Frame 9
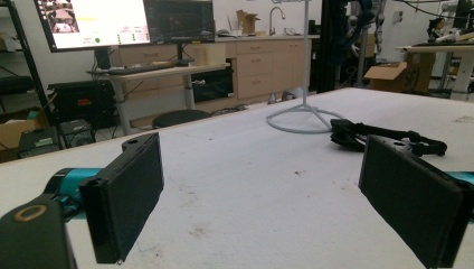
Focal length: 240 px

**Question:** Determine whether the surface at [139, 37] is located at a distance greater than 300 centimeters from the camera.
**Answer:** no

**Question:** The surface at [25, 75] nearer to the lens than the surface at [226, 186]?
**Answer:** no

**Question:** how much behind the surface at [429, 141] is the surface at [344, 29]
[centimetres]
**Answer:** 8 centimeters

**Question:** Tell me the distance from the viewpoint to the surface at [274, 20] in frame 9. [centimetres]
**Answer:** 328 centimeters

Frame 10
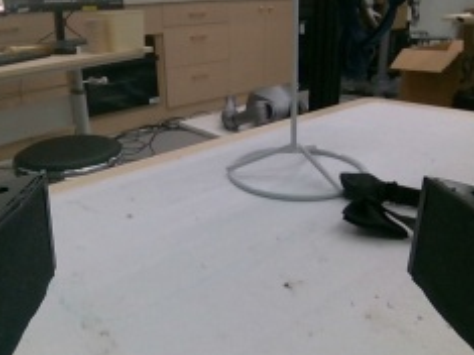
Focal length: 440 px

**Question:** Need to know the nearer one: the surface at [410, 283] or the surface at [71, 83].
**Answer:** the surface at [410, 283]

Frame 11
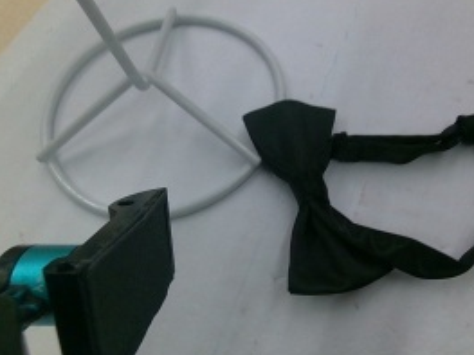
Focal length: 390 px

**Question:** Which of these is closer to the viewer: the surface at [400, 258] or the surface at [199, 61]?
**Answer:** the surface at [400, 258]

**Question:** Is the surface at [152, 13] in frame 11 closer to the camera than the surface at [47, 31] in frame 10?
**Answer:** yes

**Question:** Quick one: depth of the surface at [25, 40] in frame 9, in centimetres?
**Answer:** 198 centimeters

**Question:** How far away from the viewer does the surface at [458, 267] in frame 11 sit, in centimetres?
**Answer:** 15 centimeters

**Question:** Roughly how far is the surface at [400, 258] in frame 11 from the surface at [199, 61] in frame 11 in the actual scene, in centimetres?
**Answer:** 16 centimeters

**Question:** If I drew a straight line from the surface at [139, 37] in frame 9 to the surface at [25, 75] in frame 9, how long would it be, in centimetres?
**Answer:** 158 centimeters

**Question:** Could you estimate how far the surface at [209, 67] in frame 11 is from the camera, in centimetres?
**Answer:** 24 centimeters

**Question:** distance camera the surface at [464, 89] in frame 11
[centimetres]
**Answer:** 20 centimeters

